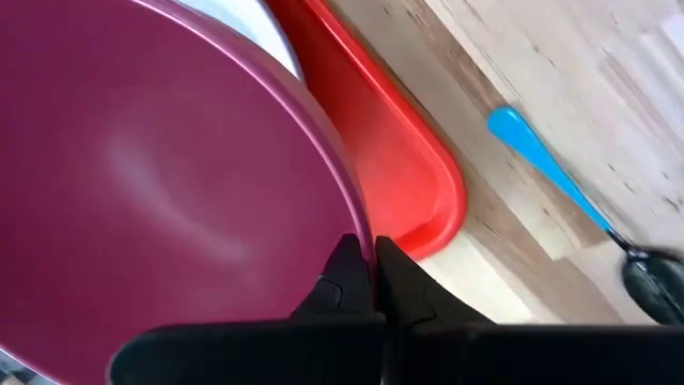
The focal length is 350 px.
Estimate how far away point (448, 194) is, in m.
0.255
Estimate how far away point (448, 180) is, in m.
0.247
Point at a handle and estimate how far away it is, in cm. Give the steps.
Location: (507, 123)
Edge pixels: (493, 111), (610, 228)
Apparent size = sqrt((610 - 493)^2 + (228 - 111)^2) = 165 px
True size: about 11.5 cm
Depth = focal length * true size / apparent size = 350 * 11.5 / 165 = 24.4 cm
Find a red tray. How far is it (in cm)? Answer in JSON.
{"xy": [407, 170], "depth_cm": 27.4}
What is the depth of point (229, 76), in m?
0.113
